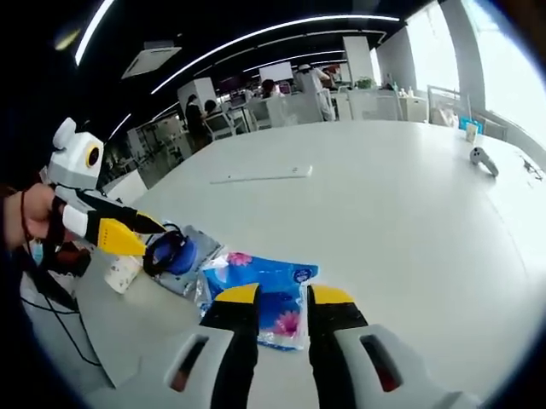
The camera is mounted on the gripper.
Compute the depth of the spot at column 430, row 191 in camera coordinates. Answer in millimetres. 271mm
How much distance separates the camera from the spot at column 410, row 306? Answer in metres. 0.14m
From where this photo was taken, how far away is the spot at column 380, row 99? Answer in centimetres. 107cm
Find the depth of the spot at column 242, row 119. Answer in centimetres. 333cm
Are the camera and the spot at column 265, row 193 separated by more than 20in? No
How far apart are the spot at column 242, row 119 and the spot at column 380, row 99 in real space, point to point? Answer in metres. 2.93m
